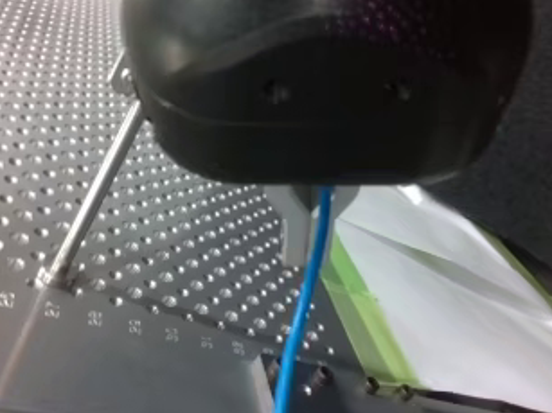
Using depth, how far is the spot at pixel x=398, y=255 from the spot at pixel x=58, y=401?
39.9 cm
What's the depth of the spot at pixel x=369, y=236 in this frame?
55.1 cm
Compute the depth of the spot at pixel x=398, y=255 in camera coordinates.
55.1 cm
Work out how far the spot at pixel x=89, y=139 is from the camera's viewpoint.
39.7 cm
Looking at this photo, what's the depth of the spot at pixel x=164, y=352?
26.4 cm
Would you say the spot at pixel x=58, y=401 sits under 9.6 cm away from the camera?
no
